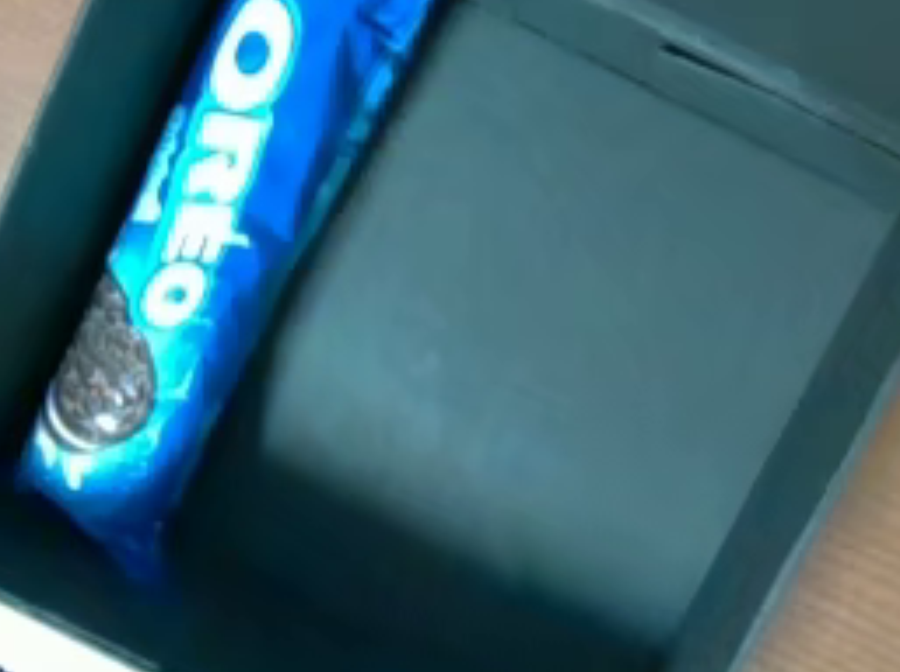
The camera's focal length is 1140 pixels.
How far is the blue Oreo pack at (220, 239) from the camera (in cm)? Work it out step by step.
Real size: about 4.2 cm
Edge pixels: (136, 199), (287, 272)
Apparent size = sqrt((287 - 136)^2 + (272 - 199)^2) = 168 px
Depth = focal length * real size / apparent size = 1140 * 4.2 / 168 = 28.5 cm
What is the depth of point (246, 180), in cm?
28.5
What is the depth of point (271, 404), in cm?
33.1
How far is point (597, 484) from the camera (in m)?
0.33
